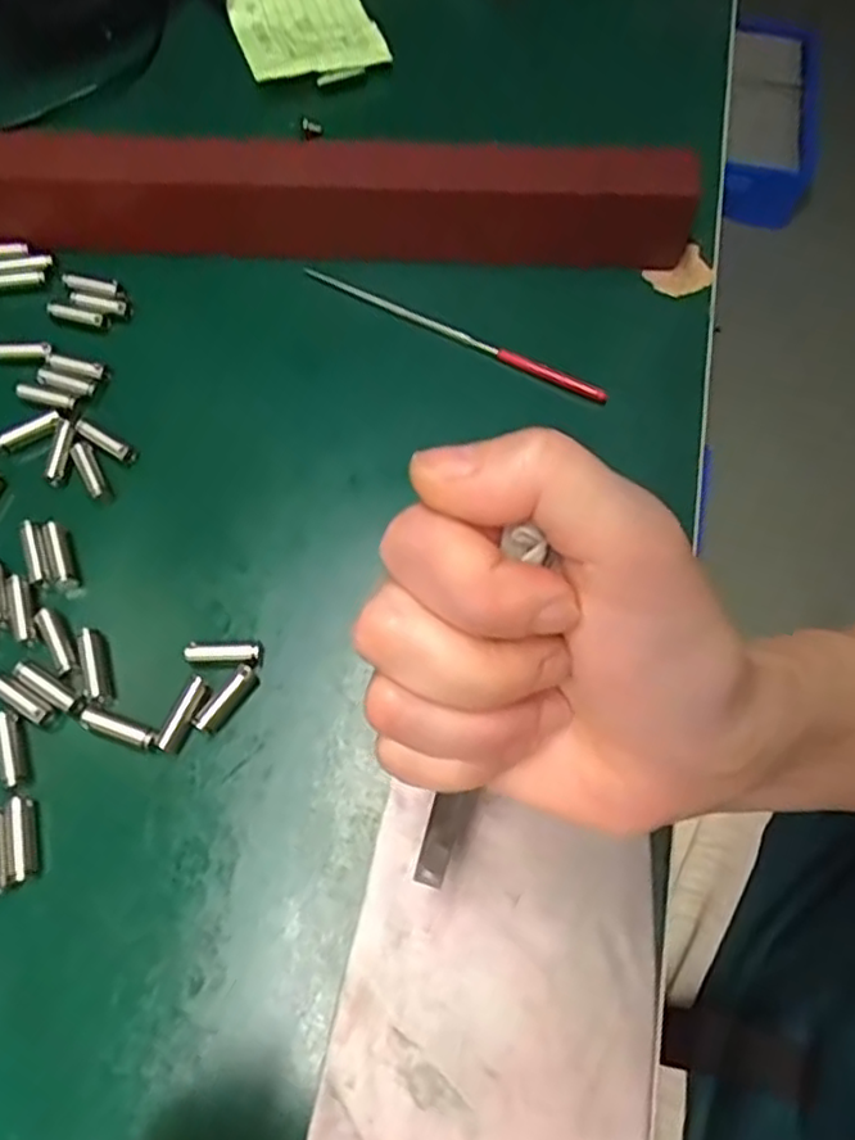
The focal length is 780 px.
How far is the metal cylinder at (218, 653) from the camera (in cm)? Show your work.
Edges: (183, 653), (262, 653)
True span ≈ 2.7 cm
Apparent span = 262 - 183 = 79 px
Depth = focal length * true span / apparent span = 780 * 2.7 / 79 = 26.7 cm
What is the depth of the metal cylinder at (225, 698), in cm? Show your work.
Edges: (255, 668), (200, 731)
True span ≈ 2.8 cm
Apparent span = sqrt((255 - 200)^2 + (731 - 668)^2) = 84 px
Depth = focal length * true span / apparent span = 780 * 2.8 / 84 = 26.0 cm
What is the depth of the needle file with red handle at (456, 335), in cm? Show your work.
Edges: (305, 270), (607, 400)
True span ≈ 13.2 cm
Apparent span = sqrt((607 - 305)^2 + (400 - 270)^2) = 329 px
Depth = focal length * true span / apparent span = 780 * 13.2 / 329 = 31.3 cm
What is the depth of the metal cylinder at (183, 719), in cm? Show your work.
Edges: (204, 680), (162, 752)
True span ≈ 2.7 cm
Apparent span = sqrt((204 - 162)^2 + (752 - 680)^2) = 83 px
Depth = focal length * true span / apparent span = 780 * 2.7 / 83 = 25.4 cm
